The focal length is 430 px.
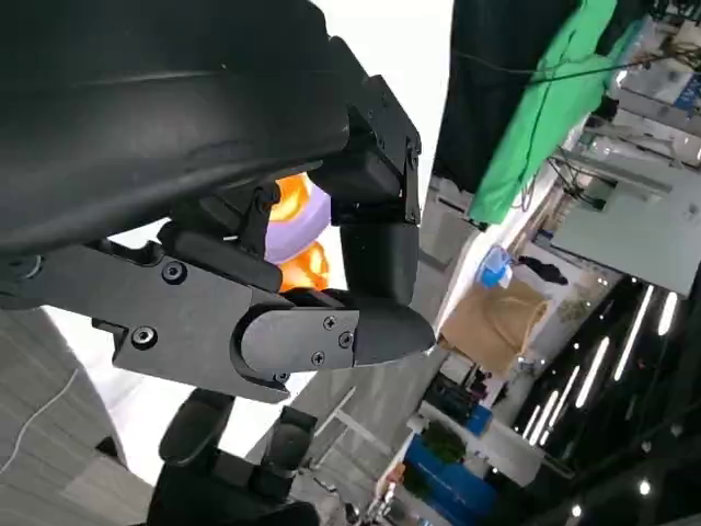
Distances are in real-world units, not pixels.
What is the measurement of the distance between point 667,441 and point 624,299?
221.5cm

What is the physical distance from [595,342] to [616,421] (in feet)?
4.079

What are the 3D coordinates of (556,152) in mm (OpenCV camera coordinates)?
(633, -355, 1354)

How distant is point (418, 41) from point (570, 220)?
38.90 inches

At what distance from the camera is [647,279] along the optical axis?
1.117 m

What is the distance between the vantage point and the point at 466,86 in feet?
2.544

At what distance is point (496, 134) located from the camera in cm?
81.2

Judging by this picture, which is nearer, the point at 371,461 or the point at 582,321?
the point at 371,461

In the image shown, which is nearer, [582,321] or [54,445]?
[54,445]

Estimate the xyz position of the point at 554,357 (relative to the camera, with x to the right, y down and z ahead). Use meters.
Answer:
(2.766, 1.303, 5.990)

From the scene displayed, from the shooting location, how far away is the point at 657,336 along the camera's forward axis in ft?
14.643

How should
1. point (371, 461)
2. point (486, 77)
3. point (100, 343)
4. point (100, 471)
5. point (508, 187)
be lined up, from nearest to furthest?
point (100, 343)
point (486, 77)
point (508, 187)
point (100, 471)
point (371, 461)

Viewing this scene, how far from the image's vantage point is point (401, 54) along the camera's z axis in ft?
1.521

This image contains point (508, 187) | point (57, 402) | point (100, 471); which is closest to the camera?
point (508, 187)

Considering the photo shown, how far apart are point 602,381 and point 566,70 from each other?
5.239 metres

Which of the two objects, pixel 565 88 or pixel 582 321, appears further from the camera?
pixel 582 321

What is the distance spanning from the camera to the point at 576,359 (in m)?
5.609

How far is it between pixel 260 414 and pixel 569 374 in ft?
19.267

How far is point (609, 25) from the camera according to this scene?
87.2 cm

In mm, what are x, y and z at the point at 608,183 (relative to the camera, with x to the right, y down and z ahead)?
(791, -256, 1343)

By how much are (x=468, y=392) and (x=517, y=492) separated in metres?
1.360

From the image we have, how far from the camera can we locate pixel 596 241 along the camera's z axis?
1217mm

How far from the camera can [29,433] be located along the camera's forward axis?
124.9 centimetres
